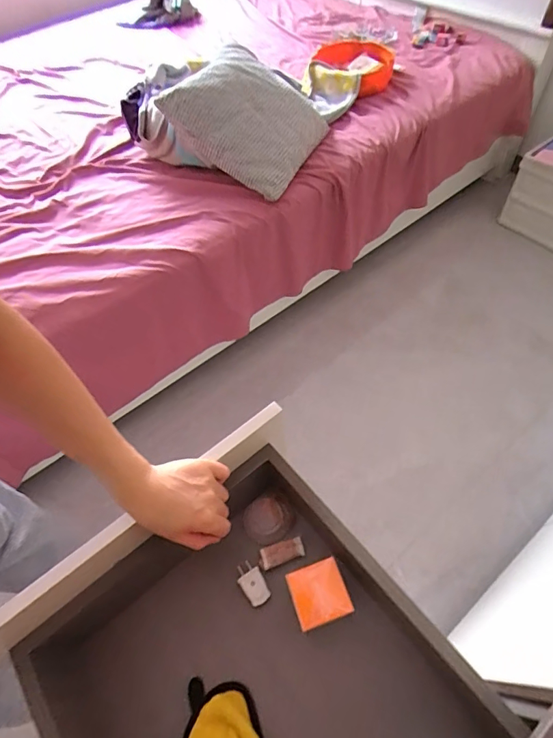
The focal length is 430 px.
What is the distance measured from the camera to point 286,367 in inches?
56.99

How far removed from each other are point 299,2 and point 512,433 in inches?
87.76

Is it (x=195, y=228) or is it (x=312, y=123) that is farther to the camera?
(x=312, y=123)

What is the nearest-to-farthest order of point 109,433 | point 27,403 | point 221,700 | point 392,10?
point 27,403
point 109,433
point 221,700
point 392,10

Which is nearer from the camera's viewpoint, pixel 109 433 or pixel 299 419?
pixel 109 433

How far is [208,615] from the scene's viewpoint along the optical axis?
1.842 feet

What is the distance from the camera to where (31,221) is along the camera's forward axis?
113.6 centimetres

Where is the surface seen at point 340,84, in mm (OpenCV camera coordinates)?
(214, -946, 1415)

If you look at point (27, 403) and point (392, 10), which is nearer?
point (27, 403)

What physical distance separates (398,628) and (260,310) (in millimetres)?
922

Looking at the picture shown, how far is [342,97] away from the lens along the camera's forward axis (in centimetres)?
130.4

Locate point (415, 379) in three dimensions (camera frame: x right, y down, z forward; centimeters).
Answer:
(43.8, 3.4, 133.5)

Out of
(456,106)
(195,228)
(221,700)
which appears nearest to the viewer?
(221,700)

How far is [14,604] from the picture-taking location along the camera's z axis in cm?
44.6

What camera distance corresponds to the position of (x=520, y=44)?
1.341 meters

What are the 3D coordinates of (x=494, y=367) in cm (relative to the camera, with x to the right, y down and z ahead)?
(69.4, -0.5, 135.3)

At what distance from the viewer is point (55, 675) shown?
20.76 inches

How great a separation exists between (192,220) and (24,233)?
0.429m

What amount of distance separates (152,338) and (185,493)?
0.675 meters

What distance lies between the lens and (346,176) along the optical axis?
1.193 m

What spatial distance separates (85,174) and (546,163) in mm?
1434

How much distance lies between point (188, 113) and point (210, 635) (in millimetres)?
1092

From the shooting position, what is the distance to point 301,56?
5.321 feet
